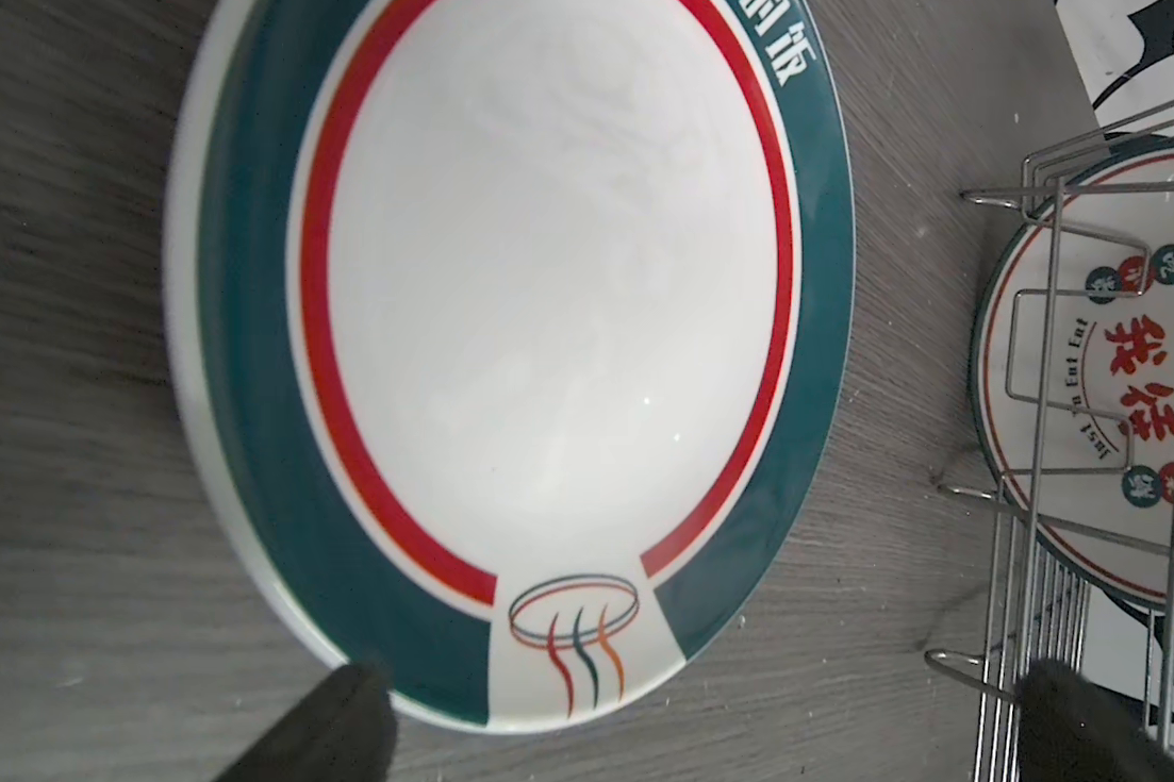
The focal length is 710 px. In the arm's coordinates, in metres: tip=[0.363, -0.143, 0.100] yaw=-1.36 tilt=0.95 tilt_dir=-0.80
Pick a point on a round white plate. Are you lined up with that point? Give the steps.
Round white plate: pixel (533, 264)
Going straight down, the gripper lands at: (402, 569)
Offset right in the image ≈ 0.038 m
Offset up in the image ≈ 0.057 m
Image right, in the arm's axes = (cos(yaw), sin(yaw)) = (cos(-1.36), sin(-1.36)) = (0.209, -0.978)
Image up, in the arm's axes = (-sin(yaw), cos(yaw)) = (0.978, 0.209)
Move = offset right × image right + offset up × image up = 0.038 × (0.209, -0.978) + 0.057 × (0.978, 0.209) = (0.064, -0.025) m
Target = tip + move = (0.363, -0.143) + (0.064, -0.025) = (0.427, -0.168) m
Length of the move = √(0.064² + (-0.025)²) = 0.069 m
Lined up (within 0.02 m)? 0.069 ≥ 0.02, so no
